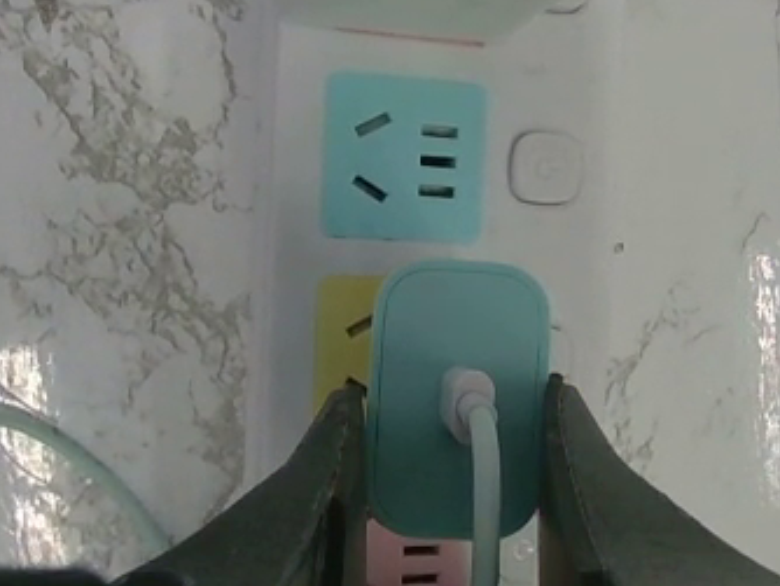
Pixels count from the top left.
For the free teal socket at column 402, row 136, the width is 0.033 m.
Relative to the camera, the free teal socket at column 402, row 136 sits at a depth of 0.191 m.
